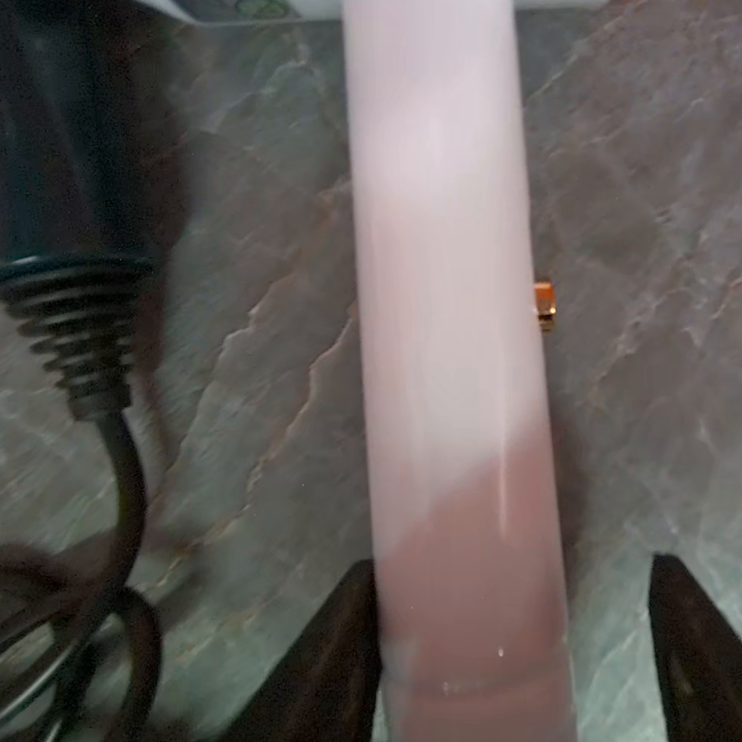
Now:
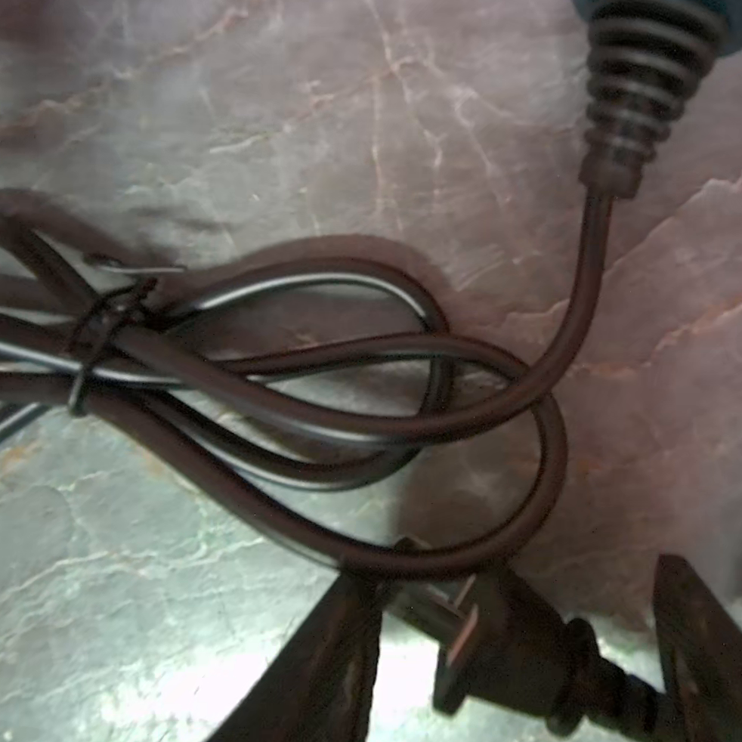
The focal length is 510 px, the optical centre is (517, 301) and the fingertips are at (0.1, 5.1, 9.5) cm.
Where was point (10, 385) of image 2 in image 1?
out of view
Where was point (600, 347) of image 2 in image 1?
[203, 518]
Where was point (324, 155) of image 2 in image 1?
out of view
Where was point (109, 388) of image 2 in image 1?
out of view
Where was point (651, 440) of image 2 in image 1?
[281, 565]
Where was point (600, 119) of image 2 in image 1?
[64, 369]
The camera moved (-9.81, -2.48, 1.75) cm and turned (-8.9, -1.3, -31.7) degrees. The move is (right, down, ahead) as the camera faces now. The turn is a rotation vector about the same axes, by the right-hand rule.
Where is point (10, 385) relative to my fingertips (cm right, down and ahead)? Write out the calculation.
Match in image 1: out of view, so can't triangulate
Estimated depth ~ 8.7 cm
Right of the camera = (x - centre x) * depth / focal length = (10 - 517) * 8.7 / 510 = -8.6 cm
Down from the camera = (y - centre y) * depth / focal length = (385 - 301) * 8.7 / 510 = 1.4 cm
From the fingertips = (right, down, depth) - fingertips = (-8.6, 1.4, 8.7) - (0.1, 5.1, 9.5) = (-8.7, -3.7, -0.8) cm
Would closing now pinch that exact spot? no
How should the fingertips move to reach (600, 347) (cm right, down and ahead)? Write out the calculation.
Match in image 1: (203, 518)
Lens distortion: small
Without the rotation = (203, 518) rotated by (8.9, 1.3, 31.7) degrees = (182, 249)
Parallax in x = 182 - 600 = -418 px
Pixels from centre = 182 - 517 = -335 px
Depth = (focal length * move right - pixels from centre * move ahead) / parallax = (510 * (-9.81) - (-335) * 1.75) / (-418) = (-5003.1 - (-586.25)) / (-418) = -4416.85 / (-418) = 10.6 cm
Right of the camera = (x - centre x) * depth / focal length = (600 - 517) * 10.6 / 510 = 1.7 cm
Down from the camera = (y - centre y) * depth / focal length = (347 - 301) * 10.6 / 510 = 1.0 cm
From the fingertips = (right, down, depth) - fingertips = (1.7, 1.0, 10.6) - (0.1, 5.1, 9.5) = (1.6, -4.1, 1.1) cm
Would closing now pinch that exact spot? no
